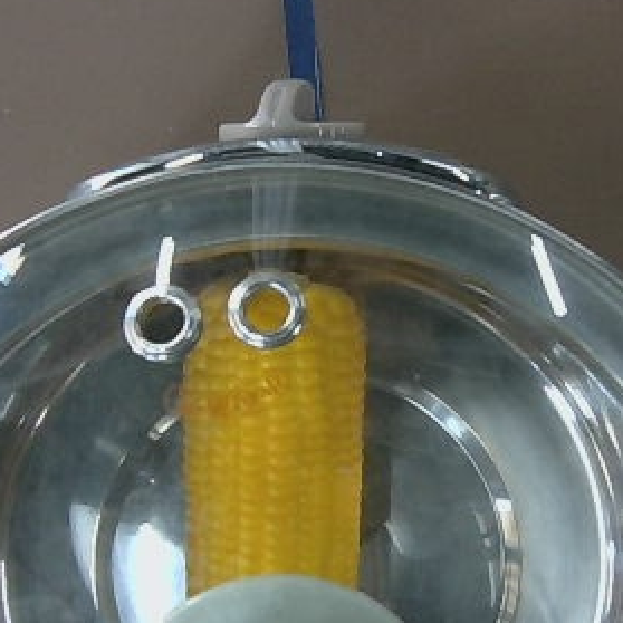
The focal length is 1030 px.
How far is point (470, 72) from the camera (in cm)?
35.3
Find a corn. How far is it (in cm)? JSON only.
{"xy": [269, 414], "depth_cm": 26.9}
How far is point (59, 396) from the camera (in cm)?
27.4
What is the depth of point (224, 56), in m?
0.350
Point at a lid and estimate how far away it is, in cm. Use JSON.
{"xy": [284, 353], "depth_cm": 26.5}
